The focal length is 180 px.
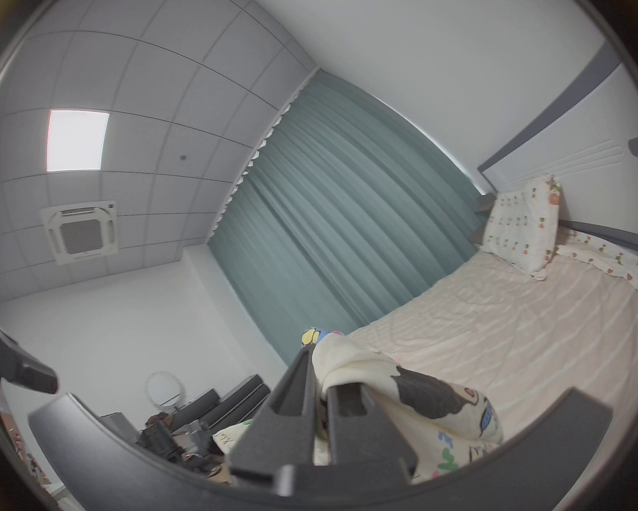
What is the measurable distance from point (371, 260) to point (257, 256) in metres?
1.555

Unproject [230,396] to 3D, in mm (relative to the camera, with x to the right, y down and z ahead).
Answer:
(-1119, 1798, 1805)

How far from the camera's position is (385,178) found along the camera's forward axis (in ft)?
5.133

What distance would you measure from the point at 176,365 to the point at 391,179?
3.468m

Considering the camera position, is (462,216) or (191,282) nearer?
(462,216)

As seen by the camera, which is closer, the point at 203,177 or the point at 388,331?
the point at 388,331

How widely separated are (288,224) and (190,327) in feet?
7.274

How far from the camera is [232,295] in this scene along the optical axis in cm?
282.1

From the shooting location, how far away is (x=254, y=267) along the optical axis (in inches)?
100.40

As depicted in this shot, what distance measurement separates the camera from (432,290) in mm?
1222

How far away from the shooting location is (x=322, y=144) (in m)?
1.768

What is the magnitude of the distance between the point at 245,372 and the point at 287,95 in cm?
392.1

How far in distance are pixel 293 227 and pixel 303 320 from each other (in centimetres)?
119.2

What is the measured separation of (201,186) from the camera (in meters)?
2.051

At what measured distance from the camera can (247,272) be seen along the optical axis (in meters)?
2.645

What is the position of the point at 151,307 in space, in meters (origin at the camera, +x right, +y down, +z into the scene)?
(-2.529, 0.811, 2.066)

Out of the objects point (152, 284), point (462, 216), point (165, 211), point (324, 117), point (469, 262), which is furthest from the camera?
point (152, 284)

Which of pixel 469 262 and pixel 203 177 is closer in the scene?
pixel 469 262

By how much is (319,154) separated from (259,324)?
2.558 metres

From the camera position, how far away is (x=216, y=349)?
240.0cm

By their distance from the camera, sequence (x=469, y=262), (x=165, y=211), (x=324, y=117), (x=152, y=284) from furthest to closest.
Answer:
(x=152, y=284) → (x=165, y=211) → (x=324, y=117) → (x=469, y=262)

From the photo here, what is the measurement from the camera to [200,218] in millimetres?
2500

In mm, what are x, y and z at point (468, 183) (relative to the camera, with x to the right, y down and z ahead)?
(1314, -623, 1241)
